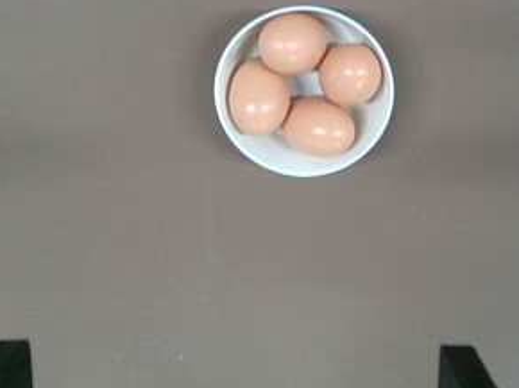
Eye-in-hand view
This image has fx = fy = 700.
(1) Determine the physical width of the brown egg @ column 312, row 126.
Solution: 1.8 inches
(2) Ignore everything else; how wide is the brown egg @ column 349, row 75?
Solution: 1.6 inches
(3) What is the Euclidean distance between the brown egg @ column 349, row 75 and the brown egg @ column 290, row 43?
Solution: 1.7 inches
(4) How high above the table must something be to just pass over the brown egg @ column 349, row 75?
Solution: 1.8 inches
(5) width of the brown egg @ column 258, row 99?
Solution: 1.8 inches
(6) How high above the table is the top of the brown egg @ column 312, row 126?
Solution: 2.1 inches
